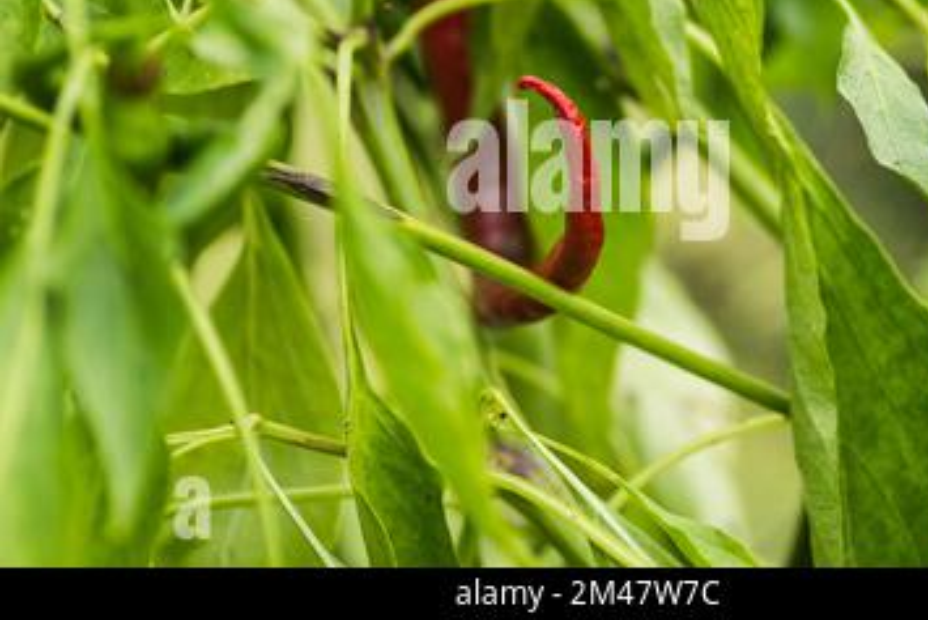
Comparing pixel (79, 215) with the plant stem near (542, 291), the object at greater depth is the plant stem near (542, 291).
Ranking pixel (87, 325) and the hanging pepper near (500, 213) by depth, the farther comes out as the hanging pepper near (500, 213).
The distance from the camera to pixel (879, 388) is 0.546m.
